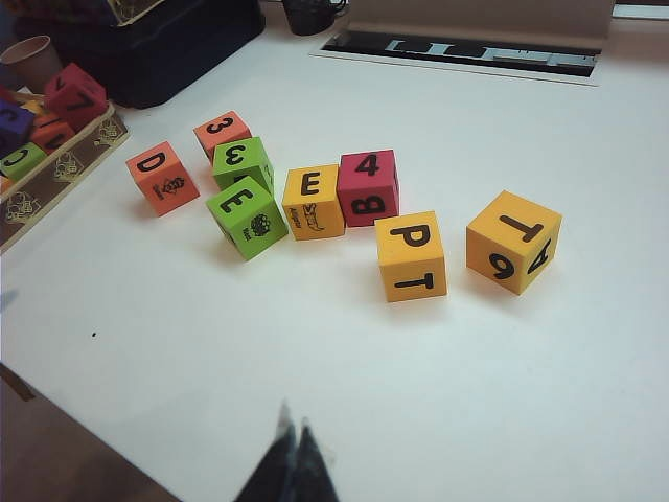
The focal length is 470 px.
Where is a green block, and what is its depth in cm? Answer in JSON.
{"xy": [245, 209], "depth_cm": 43.9}
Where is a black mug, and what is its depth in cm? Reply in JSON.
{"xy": [309, 20], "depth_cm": 74.4}
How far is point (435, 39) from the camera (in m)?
0.668
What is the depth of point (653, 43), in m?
0.558
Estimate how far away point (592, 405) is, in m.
0.315
